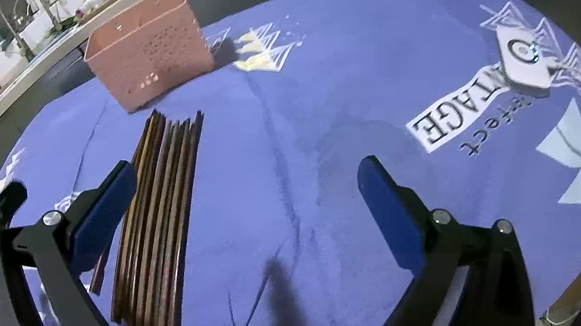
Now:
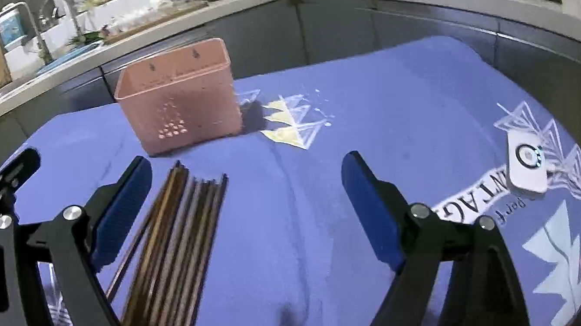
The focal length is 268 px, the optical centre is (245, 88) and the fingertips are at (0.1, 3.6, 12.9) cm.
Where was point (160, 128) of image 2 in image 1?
[133, 82]
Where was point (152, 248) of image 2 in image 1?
[134, 204]
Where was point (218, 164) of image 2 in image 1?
[193, 103]
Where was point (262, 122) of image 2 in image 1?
[234, 56]
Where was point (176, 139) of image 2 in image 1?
[150, 89]
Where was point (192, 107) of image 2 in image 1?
[160, 53]
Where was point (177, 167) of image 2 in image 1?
[154, 116]
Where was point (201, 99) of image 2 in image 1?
[167, 43]
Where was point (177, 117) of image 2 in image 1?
[148, 66]
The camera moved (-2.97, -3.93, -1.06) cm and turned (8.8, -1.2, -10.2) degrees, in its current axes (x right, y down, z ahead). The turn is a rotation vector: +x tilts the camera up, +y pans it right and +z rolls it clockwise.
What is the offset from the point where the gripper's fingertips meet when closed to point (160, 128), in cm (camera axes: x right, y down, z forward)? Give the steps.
Same point in image 1: (133, 82)
Lens distortion: too large to triangulate
Depth: about 36.1 cm
Right of the camera: about -12.0 cm
Down from the camera: about 5.6 cm
From the fingertips = (right, down, depth) - fingertips = (-12.0, 5.6, 36.1) - (0.1, 3.6, 12.9) = (-12.1, 2.0, 23.2) cm
If I closed now, would that point be between the fingertips? no
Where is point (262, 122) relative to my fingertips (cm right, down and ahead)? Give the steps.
Same point in image 1: (234, 56)
Lens distortion: small
With the camera's turn undone = (234, 56) rotated by (-8.8, 1.2, 10.2) degrees = (242, 96)
Shift in y = 96 - 122 = -26 px
Pixels from centre = 96 - 88 = 8 px
Depth = (focal length * move down - pixels from centre * move ahead) / shift = (268 * (-3.93) - 8 * (-1.06)) / (-26) = (-1053.24 - (-8.48)) / (-26) = -1044.76 / (-26) = 40.2 cm
Right of the camera = (x - centre x) * depth / focal length = (262 - 245) * 40.2 / 268 = 2.6 cm
Down from the camera = (y - centre y) * depth / focal length = (122 - 88) * 40.2 / 268 = 5.1 cm
From the fingertips = (right, down, depth) - fingertips = (2.6, 5.1, 40.2) - (0.1, 3.6, 12.9) = (2.5, 1.5, 27.3) cm
If I closed now, would that point be between the fingertips? no
